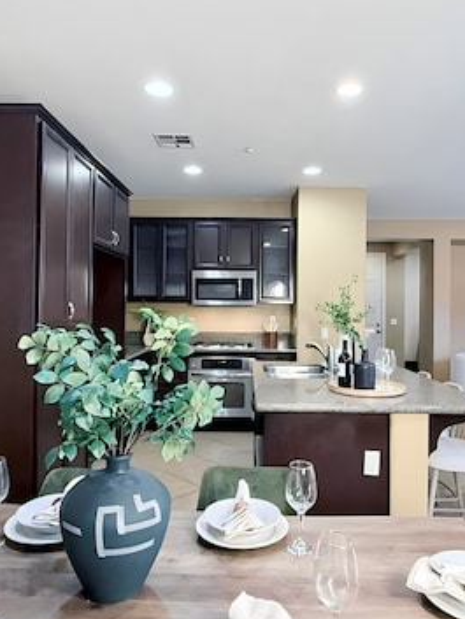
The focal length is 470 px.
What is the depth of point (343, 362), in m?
2.887
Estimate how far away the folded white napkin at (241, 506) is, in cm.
129.2
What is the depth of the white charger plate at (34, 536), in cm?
125.8
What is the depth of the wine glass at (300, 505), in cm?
119.5
